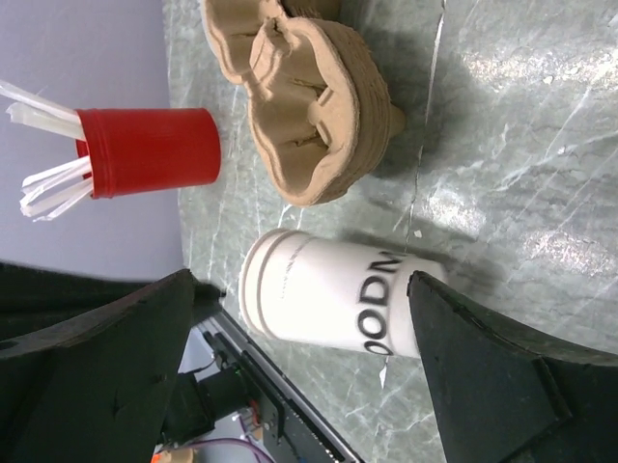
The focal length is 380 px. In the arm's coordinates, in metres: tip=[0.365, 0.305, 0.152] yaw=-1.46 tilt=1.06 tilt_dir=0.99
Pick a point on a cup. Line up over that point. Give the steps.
Cup: at (310, 289)
Where the gripper would land: (492, 222)
Offset right in the picture ≈ -0.065 m
Offset up in the picture ≈ -0.044 m
Picture right, in the arm's axes = (cos(yaw), sin(yaw)) = (cos(-1.46), sin(-1.46)) = (0.111, -0.994)
Picture up, in the arm's axes = (-sin(yaw), cos(yaw)) = (0.994, 0.111)
Move = offset right · picture right + offset up · picture up = -0.065 · (0.111, -0.994) + (-0.044) · (0.994, 0.111) = (-0.051, 0.060) m
Goal = tip + move = (0.365, 0.305) + (-0.051, 0.060) = (0.314, 0.365) m
Distance to move = √((-0.051)² + 0.060²) = 0.079 m
Lined up before moving (within 0.02 m)? 0.079 ≥ 0.02, so no
